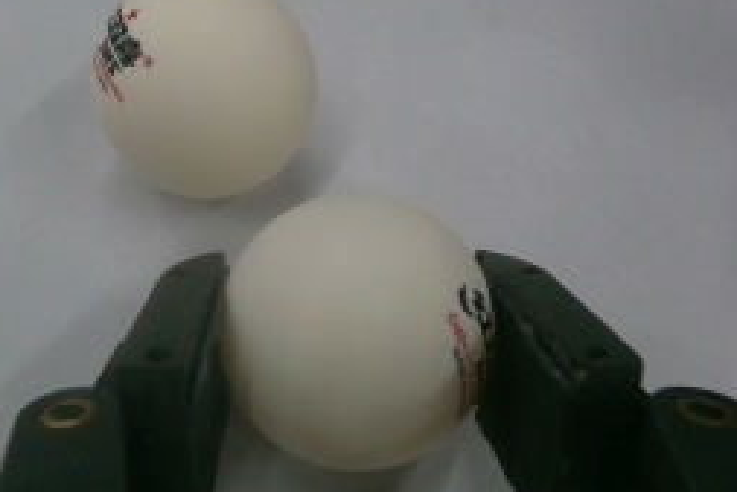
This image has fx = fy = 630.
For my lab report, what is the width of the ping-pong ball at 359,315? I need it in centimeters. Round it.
I'd estimate 3cm.

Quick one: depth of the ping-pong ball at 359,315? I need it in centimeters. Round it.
Roughly 7cm from the viewpoint.

